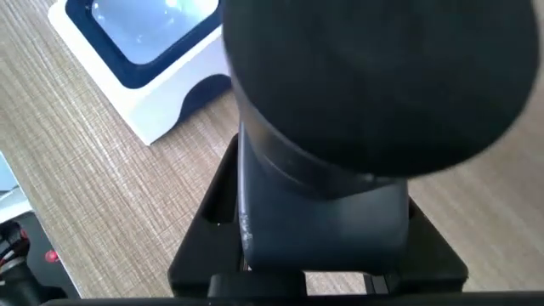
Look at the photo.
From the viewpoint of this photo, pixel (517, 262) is 18.9 cm away.
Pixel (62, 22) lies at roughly 17.5 cm from the camera.
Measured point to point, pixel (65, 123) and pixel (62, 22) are 7.6 cm apart.
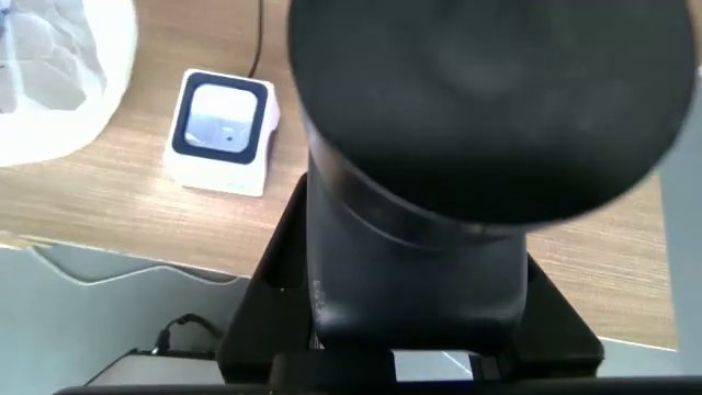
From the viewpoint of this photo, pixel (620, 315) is 43.6 cm away.
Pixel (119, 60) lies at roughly 42.9 cm from the camera.
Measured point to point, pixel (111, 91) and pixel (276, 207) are 23.7 cm apart.
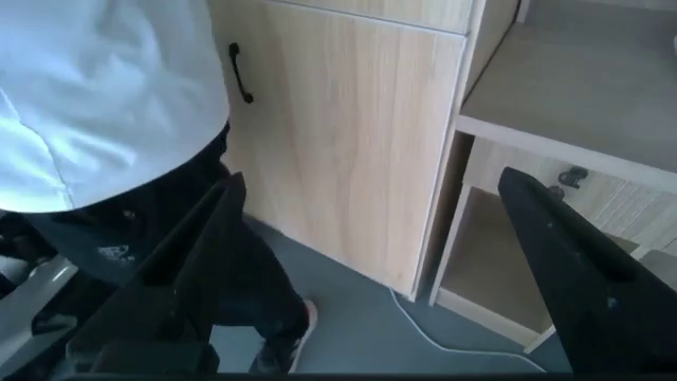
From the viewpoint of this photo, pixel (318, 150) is 68.1 cm away.
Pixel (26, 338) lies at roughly 78.6 cm from the camera.
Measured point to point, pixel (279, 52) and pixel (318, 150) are 19.9 cm apart.
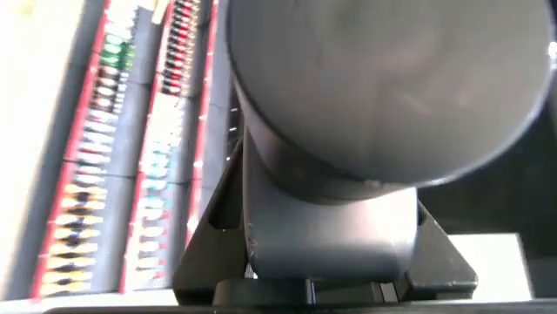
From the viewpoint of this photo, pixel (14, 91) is 40.0 cm away.
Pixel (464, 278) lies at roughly 7.4 cm from the camera.
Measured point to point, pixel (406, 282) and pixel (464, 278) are 1.5 cm apart.
